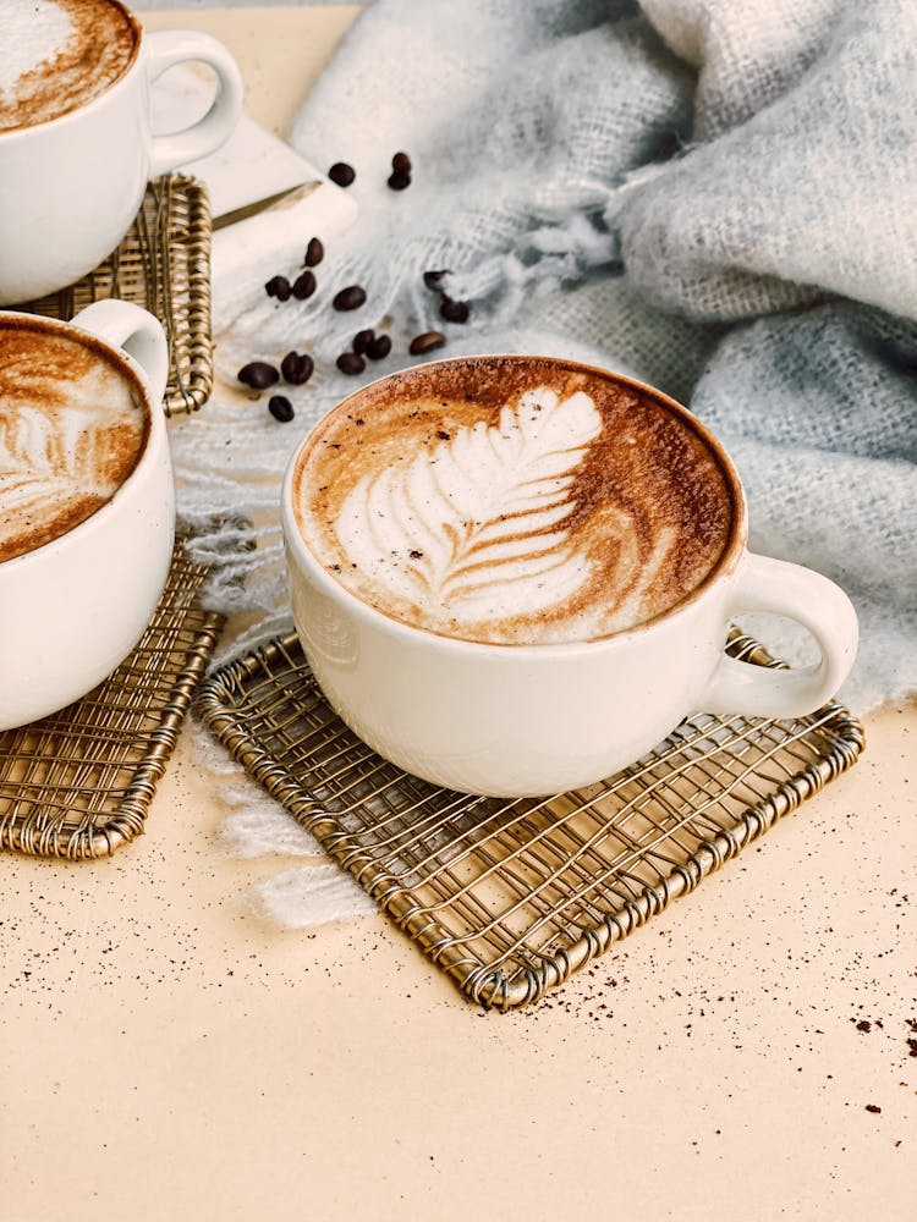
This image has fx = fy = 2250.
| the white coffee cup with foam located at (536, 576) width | 4.1 inches. |
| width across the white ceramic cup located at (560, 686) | 4.0 inches. |
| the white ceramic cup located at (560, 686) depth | 19.9 inches. |
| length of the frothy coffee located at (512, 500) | 4.3 inches. |
